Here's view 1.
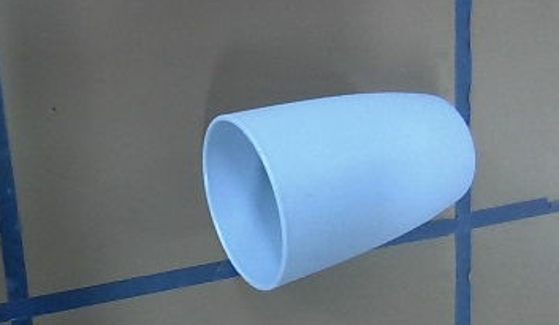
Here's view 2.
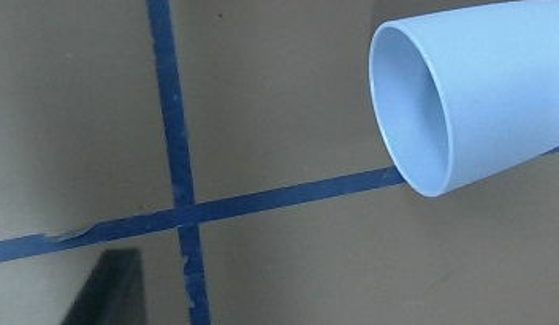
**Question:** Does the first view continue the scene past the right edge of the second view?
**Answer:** yes

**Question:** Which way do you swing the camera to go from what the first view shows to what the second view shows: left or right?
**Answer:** left

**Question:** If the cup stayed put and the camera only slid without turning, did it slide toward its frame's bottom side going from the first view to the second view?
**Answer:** yes

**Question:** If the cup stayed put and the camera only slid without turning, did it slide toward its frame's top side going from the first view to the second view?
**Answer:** no

